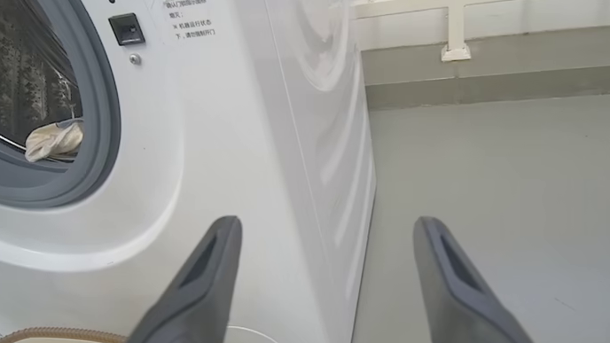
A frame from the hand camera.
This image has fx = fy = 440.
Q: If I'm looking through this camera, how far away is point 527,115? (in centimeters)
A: Depth: 85.1 cm.
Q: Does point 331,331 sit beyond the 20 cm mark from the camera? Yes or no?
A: yes
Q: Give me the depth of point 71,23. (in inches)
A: Looks like 11.9 in.
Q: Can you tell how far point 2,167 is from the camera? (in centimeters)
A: 46.0 cm from the camera.
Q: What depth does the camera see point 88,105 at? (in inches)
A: 13.4 in, roughly.
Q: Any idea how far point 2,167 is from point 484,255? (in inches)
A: The distance is about 24.0 in.
